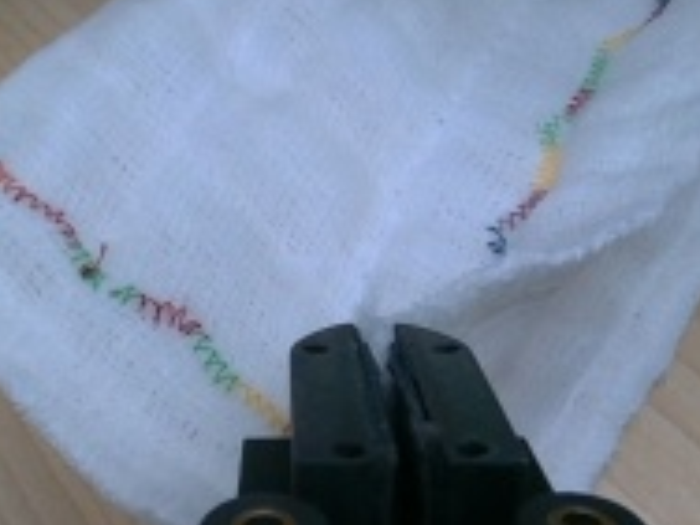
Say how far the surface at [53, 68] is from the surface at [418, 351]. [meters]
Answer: 0.110
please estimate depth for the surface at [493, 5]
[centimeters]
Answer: 20.8
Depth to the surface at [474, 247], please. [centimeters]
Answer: 16.5
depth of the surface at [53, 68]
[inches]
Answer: 6.5
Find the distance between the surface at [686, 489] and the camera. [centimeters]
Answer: 15.2
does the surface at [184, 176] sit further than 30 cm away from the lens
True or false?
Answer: false
